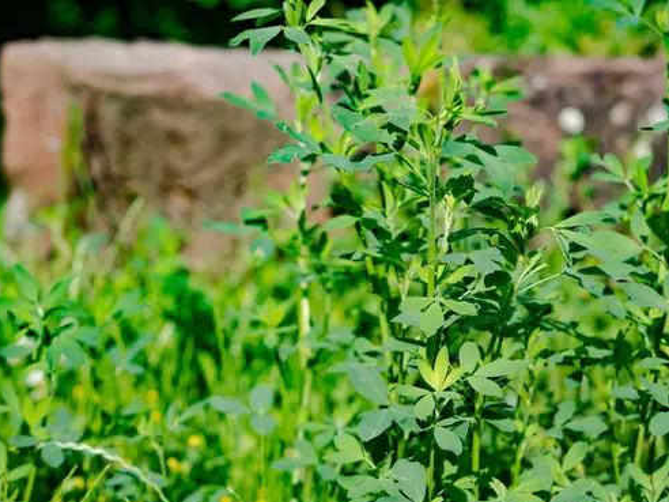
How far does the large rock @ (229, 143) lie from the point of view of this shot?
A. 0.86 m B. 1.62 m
B. 1.62 m
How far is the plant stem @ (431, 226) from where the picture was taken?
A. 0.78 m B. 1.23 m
A. 0.78 m
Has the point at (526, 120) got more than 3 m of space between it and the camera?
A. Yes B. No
B. No
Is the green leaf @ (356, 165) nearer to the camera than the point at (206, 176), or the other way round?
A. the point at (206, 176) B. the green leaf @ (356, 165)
B. the green leaf @ (356, 165)
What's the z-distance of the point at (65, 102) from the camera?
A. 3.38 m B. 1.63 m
B. 1.63 m
